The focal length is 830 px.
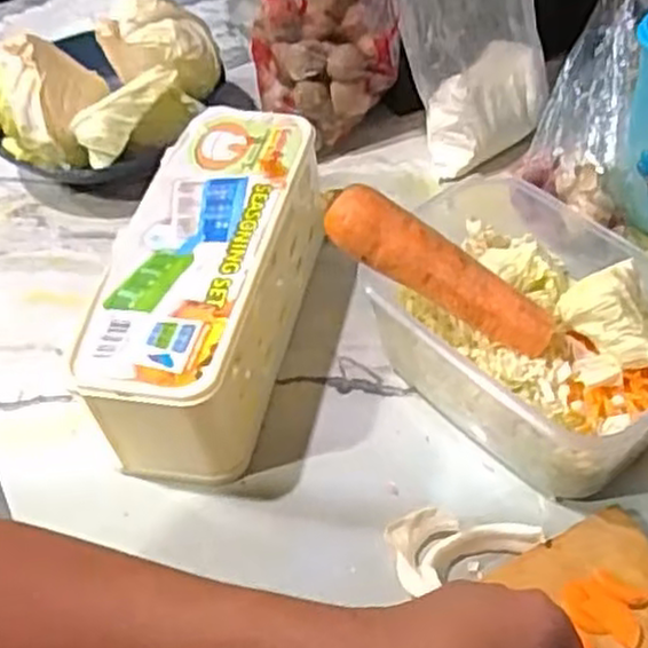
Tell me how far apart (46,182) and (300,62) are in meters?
0.23

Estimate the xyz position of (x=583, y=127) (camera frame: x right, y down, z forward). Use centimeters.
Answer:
(18.3, -13.8, 58.5)

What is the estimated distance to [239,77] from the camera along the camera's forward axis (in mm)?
819

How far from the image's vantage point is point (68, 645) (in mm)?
316

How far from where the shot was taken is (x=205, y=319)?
0.48 metres

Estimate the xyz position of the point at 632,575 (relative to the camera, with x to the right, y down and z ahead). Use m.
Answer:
(0.165, 0.134, 0.425)

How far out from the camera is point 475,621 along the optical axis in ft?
1.12

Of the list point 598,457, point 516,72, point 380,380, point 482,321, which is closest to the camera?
point 598,457

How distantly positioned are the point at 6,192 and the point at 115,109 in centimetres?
14.3

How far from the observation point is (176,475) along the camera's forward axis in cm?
51.5

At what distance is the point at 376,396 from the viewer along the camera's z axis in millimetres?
544

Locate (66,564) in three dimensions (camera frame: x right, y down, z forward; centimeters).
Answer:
(-10.2, 9.7, 33.7)

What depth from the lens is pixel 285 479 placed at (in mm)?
509

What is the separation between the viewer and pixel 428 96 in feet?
2.19

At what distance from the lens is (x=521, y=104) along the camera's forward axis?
66.0cm

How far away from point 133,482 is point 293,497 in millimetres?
101

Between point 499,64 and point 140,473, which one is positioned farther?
point 499,64

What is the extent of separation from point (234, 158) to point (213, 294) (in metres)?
0.13

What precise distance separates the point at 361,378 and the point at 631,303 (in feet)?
0.59

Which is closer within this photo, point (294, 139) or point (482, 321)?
point (482, 321)

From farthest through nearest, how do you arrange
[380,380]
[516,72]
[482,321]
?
1. [516,72]
2. [380,380]
3. [482,321]

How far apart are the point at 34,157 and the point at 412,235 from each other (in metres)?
0.35

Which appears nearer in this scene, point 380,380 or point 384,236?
point 384,236
